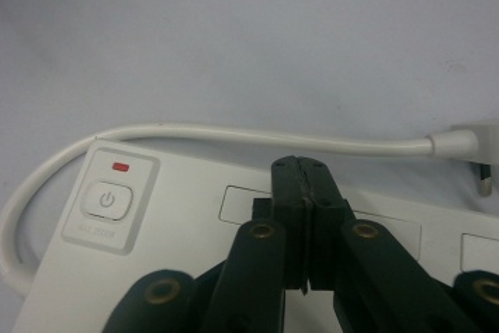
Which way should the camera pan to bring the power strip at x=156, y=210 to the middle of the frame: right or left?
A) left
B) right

A) left

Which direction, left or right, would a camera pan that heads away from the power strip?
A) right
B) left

A) right

